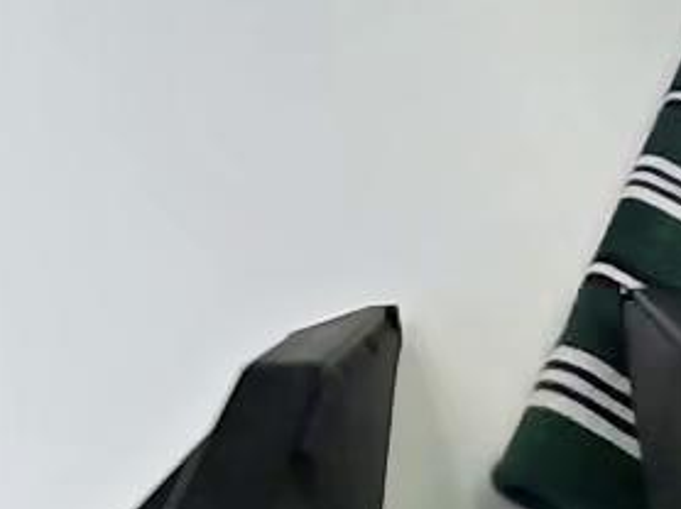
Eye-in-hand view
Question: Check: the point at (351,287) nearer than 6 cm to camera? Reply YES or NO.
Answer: NO

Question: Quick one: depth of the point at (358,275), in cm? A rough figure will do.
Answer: ~12 cm

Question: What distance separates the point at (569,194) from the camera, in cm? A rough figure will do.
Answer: ~12 cm

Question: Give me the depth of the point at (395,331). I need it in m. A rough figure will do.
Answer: ~0.10 m

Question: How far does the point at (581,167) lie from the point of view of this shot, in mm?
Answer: ~121 mm

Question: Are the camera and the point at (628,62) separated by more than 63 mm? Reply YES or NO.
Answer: YES

